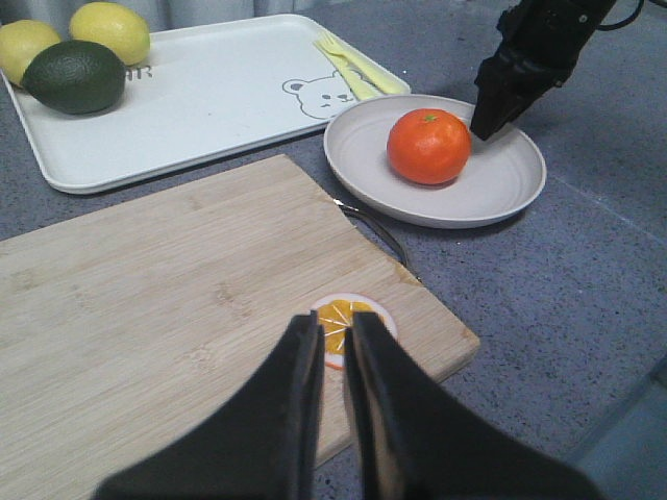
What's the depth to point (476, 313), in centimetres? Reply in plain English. The depth of point (476, 313) is 35.9 centimetres.
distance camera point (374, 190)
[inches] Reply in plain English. Looking through the camera, point (374, 190) is about 17.7 inches away.
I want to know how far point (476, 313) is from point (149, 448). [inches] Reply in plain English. The Euclidean distance from point (476, 313) to point (149, 448) measures 8.8 inches.
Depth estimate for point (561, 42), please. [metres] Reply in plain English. The estimated depth of point (561, 42) from the camera is 0.422 metres.
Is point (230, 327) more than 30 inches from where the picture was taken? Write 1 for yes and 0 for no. 0
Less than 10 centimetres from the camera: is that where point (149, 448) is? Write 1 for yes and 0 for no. 0
